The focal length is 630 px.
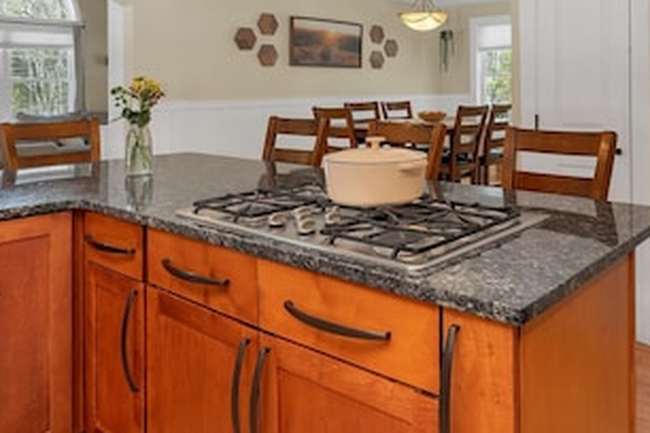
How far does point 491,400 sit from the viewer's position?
104 cm

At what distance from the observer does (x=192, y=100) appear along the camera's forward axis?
6.14 m

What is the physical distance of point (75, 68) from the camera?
9344mm

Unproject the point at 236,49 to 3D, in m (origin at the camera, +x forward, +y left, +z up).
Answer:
(6.44, 0.86, 1.71)

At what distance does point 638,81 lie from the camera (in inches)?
109

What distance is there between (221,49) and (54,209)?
458 centimetres

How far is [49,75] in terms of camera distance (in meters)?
9.30

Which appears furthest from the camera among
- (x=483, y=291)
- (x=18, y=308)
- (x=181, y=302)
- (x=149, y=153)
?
(x=149, y=153)

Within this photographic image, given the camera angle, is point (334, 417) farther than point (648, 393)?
No

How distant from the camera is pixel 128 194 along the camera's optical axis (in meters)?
2.06

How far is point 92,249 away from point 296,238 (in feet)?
2.95

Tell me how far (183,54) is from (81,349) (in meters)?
4.28

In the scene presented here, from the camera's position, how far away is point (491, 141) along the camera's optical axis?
4.50 metres

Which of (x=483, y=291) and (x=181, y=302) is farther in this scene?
(x=181, y=302)

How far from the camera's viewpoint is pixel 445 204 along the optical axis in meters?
1.69

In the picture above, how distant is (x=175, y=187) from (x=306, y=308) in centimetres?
101

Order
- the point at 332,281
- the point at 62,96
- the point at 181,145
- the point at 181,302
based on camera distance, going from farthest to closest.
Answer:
the point at 62,96 > the point at 181,145 > the point at 181,302 > the point at 332,281

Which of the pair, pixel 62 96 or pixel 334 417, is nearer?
pixel 334 417

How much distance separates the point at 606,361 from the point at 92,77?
9.35 metres

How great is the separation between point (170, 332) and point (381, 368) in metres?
0.75

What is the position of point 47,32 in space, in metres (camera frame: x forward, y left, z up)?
(9.07, 3.71, 2.55)

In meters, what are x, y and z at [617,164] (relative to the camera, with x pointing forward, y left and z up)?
(2.92, -1.45, 0.25)

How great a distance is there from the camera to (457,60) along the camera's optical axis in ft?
28.4
